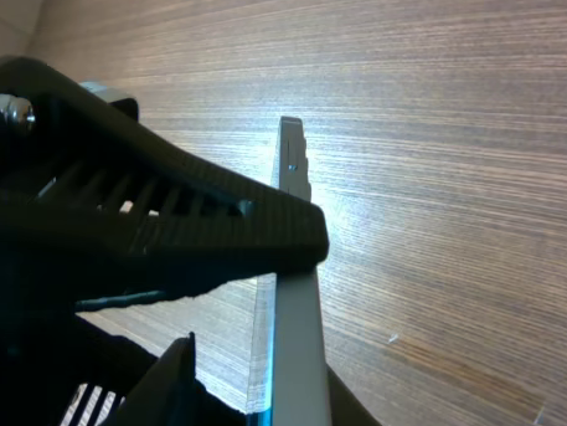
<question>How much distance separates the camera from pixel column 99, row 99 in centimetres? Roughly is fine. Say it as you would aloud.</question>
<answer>eight centimetres</answer>
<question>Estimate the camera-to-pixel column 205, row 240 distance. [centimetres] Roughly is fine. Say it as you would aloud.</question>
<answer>six centimetres</answer>
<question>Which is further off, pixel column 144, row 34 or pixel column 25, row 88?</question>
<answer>pixel column 144, row 34</answer>
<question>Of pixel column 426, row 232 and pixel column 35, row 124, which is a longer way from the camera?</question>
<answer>pixel column 426, row 232</answer>
